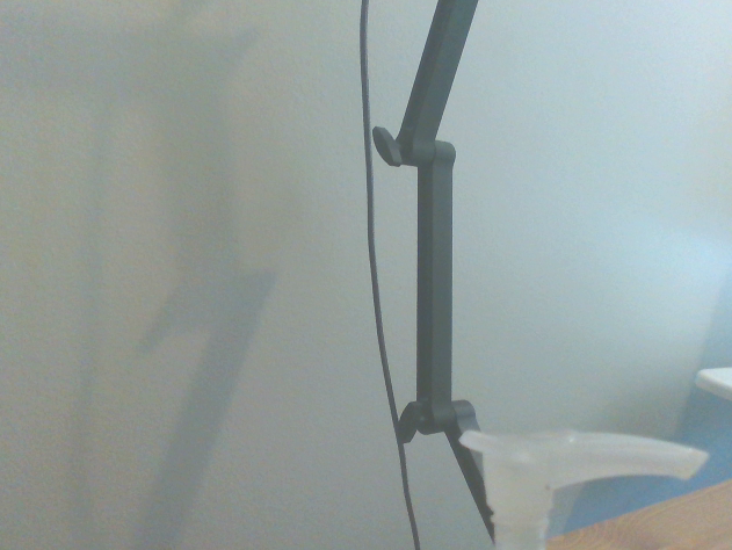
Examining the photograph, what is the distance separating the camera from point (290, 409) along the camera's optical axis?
2.247ft

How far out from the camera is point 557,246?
2.821 feet

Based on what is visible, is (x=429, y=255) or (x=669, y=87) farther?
(x=669, y=87)

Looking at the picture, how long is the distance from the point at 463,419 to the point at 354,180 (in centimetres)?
25.1

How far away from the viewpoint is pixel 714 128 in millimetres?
987

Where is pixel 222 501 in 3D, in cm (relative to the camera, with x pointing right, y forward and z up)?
(-13.6, 66.5, -21.5)

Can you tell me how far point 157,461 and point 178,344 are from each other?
0.352 ft

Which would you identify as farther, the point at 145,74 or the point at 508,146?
the point at 508,146

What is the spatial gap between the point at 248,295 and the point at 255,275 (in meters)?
0.019

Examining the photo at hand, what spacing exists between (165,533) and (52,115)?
1.212 ft

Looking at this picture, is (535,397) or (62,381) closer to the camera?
(62,381)

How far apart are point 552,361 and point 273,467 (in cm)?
40.3

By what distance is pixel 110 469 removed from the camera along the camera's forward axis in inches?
23.11

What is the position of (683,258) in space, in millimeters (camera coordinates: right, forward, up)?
(456, 1019, 24)

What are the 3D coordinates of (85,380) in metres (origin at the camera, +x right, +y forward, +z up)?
(-0.222, 0.558, -0.083)

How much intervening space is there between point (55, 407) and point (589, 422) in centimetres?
71.3

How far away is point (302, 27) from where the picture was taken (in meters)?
0.619

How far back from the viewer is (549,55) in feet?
2.551

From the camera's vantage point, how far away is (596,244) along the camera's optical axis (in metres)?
0.901

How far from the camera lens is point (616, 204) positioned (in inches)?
35.63

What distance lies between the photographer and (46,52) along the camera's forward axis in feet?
1.672
